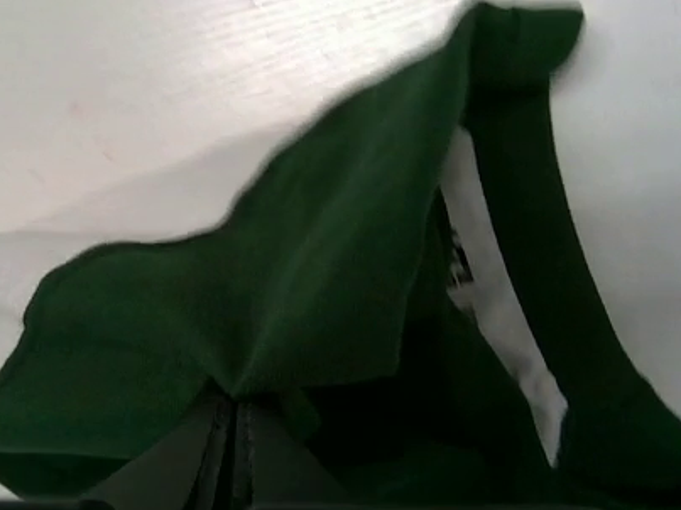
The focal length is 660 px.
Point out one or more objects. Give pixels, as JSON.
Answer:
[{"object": "sleeve", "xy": [303, 271]}]

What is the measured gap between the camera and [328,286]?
17.0 cm

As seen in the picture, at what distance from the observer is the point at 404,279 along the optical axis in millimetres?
179

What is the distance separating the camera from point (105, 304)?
21.9 centimetres

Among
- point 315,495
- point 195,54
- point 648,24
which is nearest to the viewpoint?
point 315,495

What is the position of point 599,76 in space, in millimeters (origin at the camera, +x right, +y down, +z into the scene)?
(75, -52, 207)

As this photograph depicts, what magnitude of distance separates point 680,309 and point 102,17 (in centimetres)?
21.4

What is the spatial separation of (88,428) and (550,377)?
6.07 inches

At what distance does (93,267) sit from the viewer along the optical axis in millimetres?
239

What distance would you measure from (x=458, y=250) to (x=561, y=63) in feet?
0.207

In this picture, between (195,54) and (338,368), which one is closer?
(338,368)

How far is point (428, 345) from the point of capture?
0.715 ft

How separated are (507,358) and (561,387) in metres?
0.020

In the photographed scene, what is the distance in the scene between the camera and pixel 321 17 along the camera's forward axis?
8.56 inches

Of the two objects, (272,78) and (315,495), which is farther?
(272,78)

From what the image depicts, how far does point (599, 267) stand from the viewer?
218 millimetres

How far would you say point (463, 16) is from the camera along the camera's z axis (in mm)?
201

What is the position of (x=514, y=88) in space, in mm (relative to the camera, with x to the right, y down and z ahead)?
(51, -49, 209)
